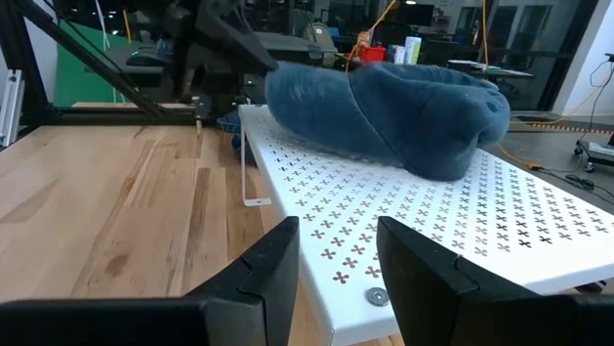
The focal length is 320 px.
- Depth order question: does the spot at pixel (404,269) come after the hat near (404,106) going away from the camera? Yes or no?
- No.
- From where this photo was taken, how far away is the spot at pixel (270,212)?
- Approx. 16.7 inches.
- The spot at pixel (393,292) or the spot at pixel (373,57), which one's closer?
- The spot at pixel (393,292).
